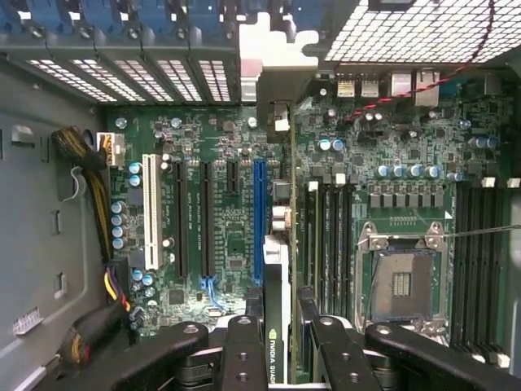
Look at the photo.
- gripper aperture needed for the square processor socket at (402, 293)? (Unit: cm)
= 4.8
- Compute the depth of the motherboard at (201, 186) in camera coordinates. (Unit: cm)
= 24.2
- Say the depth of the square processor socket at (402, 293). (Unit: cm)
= 26.2
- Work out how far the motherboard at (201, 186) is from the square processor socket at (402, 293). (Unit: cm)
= 18.4
